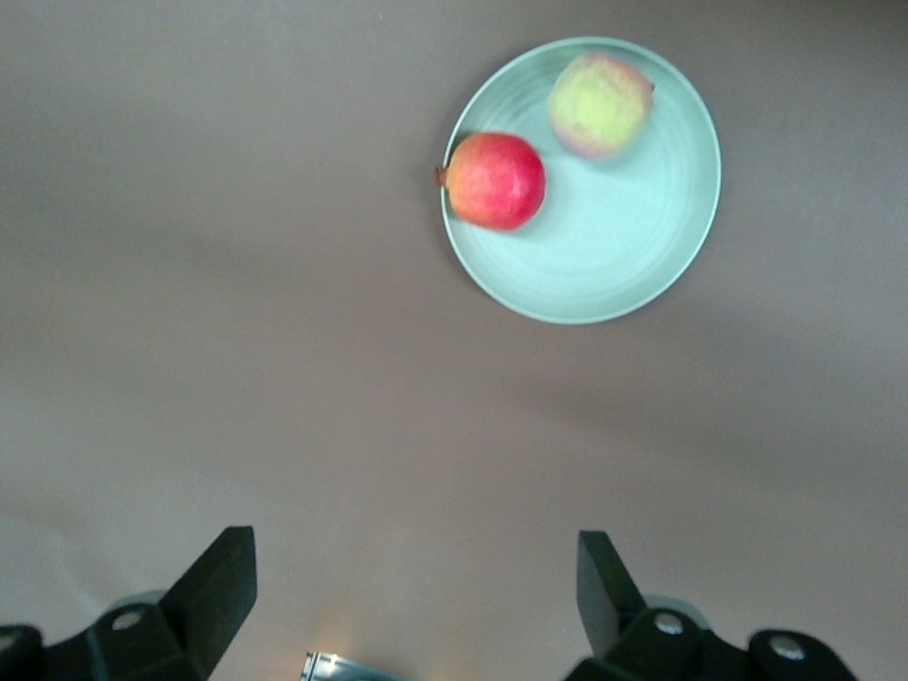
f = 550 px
If this image were split down the middle into two tiles, which tile would hold the part of the pale mint green round plate at 619,226, right or left?
(A) right
(B) left
(A) right
Suppose the robot wants the pale mint green round plate at 619,226 dead centre in its view. Should it rotate the camera right or left?
(A) right
(B) left
(A) right
